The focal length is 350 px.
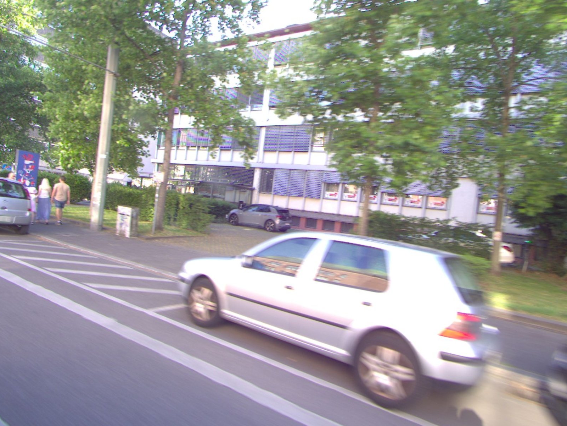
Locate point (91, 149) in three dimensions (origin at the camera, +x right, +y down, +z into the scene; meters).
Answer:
(-9.91, -3.13, 18.49)

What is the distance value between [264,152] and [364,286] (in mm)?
26143

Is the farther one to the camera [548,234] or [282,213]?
[282,213]

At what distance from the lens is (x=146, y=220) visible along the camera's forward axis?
17.8m

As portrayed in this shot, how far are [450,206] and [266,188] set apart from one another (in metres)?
14.8

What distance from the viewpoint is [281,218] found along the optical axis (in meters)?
21.1

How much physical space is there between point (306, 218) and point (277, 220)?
19.9 feet

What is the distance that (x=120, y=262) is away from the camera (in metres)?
8.60

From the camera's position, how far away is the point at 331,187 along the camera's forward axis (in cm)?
2611

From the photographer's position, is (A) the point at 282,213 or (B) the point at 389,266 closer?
(B) the point at 389,266

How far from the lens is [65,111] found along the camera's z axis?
603 inches

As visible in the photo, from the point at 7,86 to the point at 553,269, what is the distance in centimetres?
3054

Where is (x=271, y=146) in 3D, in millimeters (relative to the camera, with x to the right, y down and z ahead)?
(-921, -5150, 28227)

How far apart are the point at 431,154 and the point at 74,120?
1469 cm

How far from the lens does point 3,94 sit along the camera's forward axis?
2406cm

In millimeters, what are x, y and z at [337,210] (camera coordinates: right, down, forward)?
(3886, -186, 24941)

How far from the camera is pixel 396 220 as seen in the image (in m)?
15.4

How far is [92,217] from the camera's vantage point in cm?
1666

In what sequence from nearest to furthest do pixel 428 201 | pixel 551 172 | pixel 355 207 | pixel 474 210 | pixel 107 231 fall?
pixel 551 172 → pixel 107 231 → pixel 474 210 → pixel 428 201 → pixel 355 207

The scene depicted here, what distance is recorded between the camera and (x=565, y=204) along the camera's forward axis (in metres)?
12.8

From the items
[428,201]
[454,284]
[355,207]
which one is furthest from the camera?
[355,207]

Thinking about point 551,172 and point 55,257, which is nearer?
point 55,257

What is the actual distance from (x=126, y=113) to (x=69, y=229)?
465 cm
